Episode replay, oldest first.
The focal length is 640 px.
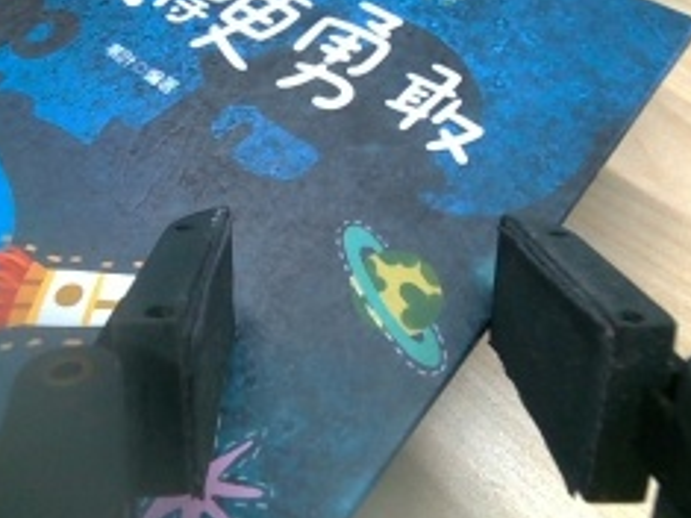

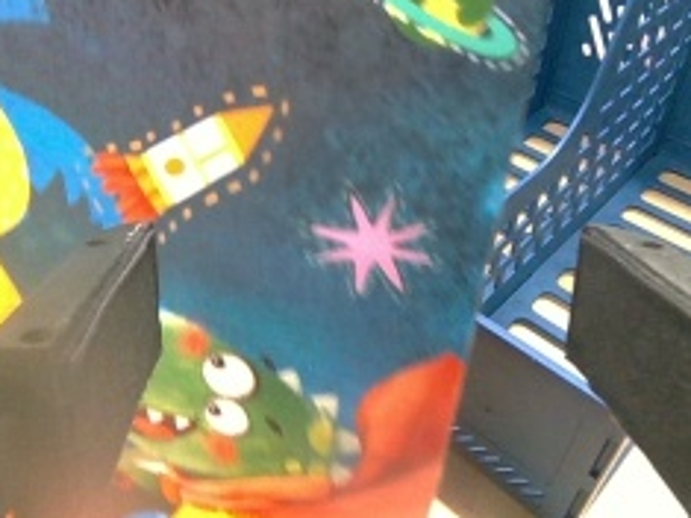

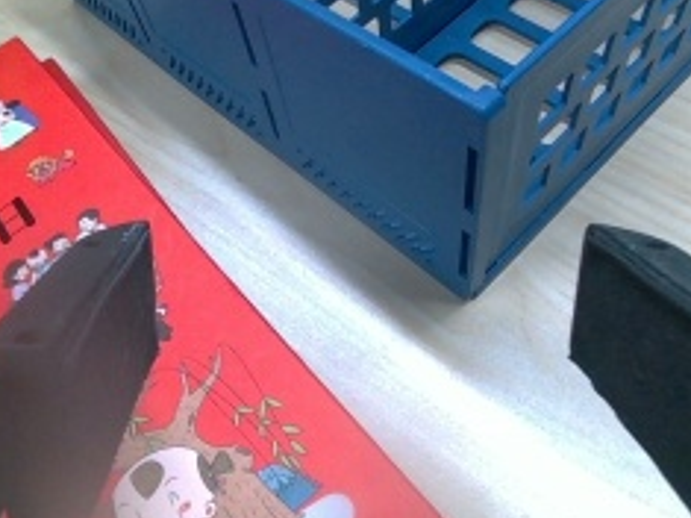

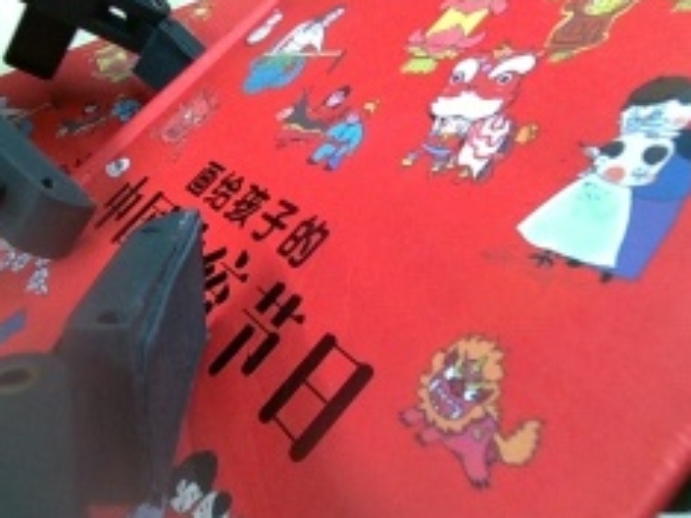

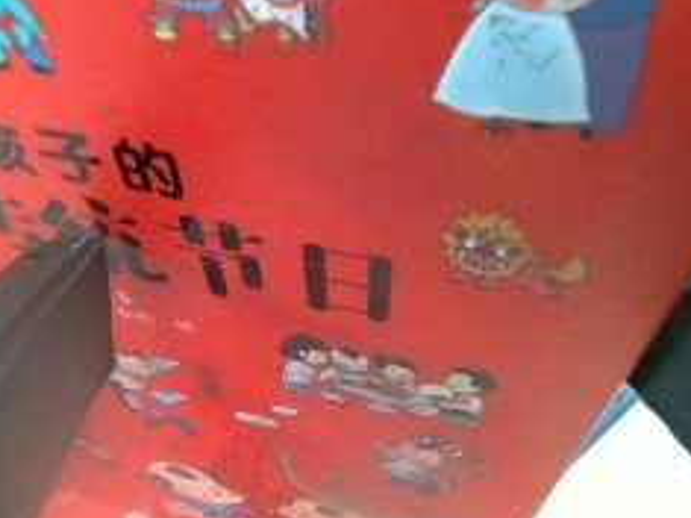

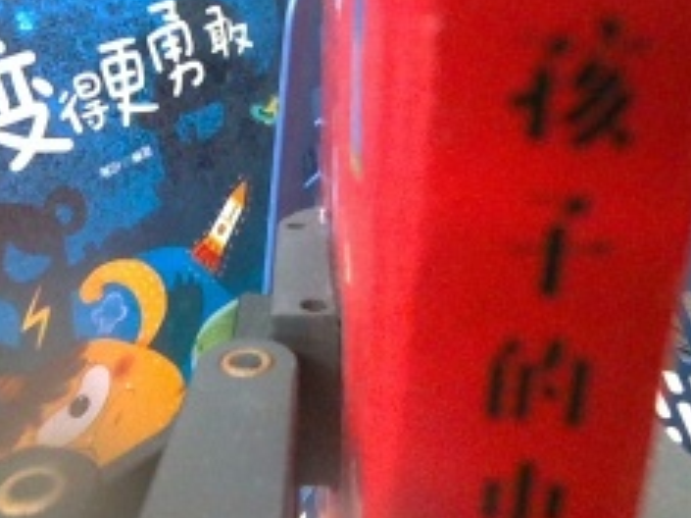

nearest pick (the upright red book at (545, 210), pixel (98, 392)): The upright red book at (545, 210)
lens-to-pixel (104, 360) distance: 24.1 cm
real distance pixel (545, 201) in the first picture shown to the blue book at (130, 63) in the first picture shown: 9.1 cm
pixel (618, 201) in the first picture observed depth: 18.1 cm
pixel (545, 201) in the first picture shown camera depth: 11.3 cm
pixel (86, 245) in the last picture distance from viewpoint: 22.3 cm
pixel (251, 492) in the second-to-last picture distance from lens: 17.5 cm
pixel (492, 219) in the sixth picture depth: 3.9 cm
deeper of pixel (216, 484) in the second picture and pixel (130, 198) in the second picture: Pixel (216, 484) in the second picture
